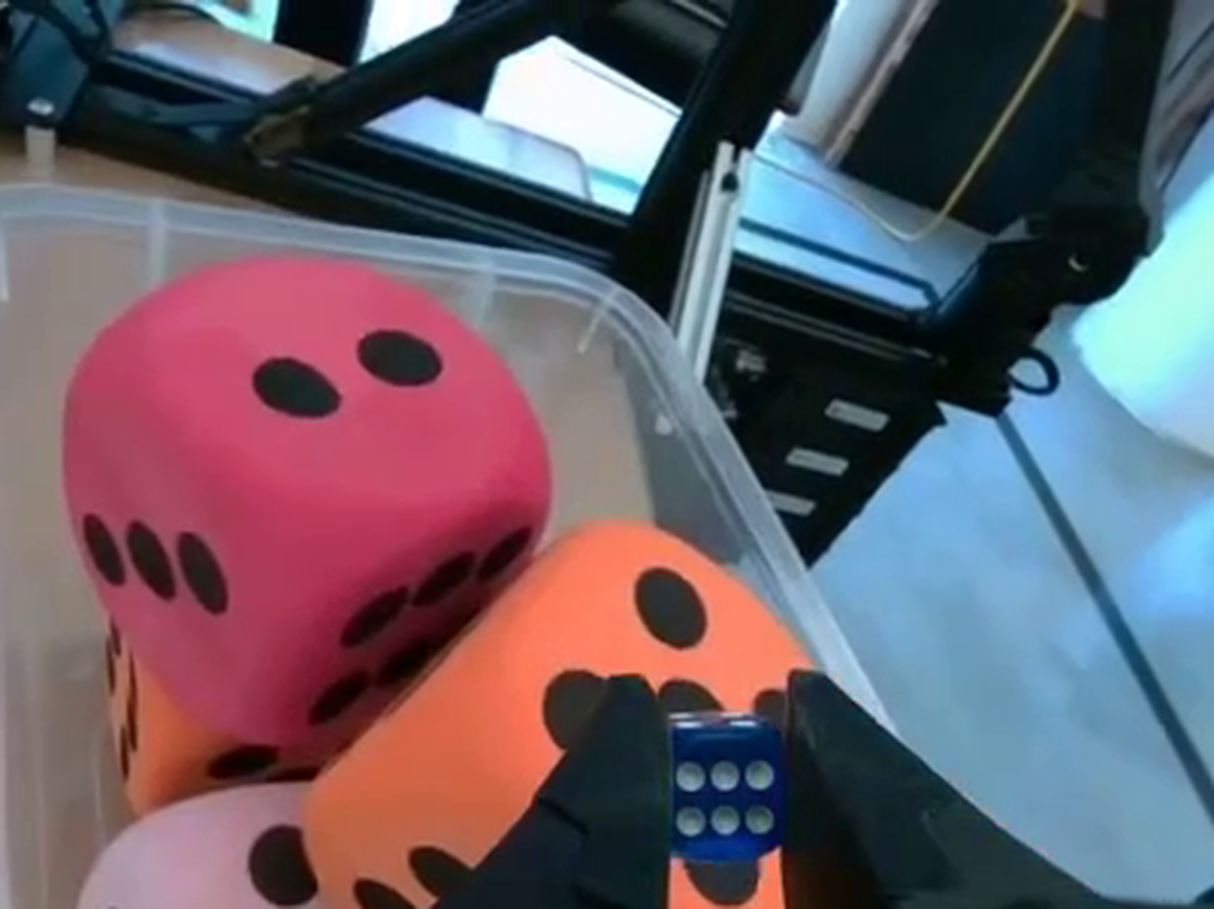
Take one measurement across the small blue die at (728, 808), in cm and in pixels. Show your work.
True size ≈ 1.4 cm
Endpoints: (724, 715), (731, 859)
Apparent size = √((731 − 724)² + (859 − 715)²) = 144 px
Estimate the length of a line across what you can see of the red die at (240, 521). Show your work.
True size ≈ 10.1 cm
Endpoints: (124, 638), (451, 311)
Apparent size = √((451 − 124)² + (638 − 311)²) = 462 px
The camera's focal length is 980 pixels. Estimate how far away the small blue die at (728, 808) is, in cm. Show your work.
Distance = focal length × true size / apparent size = 980 × 1.4 / 144 = 9.5 cm
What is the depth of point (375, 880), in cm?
18.5
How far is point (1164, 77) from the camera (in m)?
0.529
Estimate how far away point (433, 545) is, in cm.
19.1
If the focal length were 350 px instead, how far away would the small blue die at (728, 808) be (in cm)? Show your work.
Distance = focal length × true size / apparent size = 350 × 1.4 / 144 = 3.4 cm
